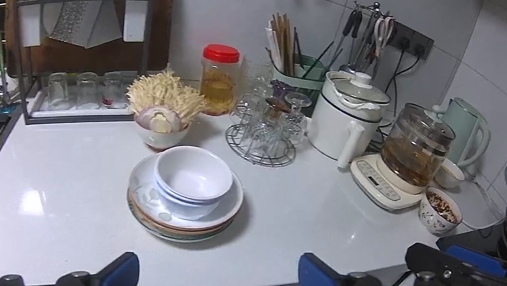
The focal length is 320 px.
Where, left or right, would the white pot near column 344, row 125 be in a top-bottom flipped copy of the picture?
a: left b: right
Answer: b
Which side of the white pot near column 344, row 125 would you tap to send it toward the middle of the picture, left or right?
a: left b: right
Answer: b
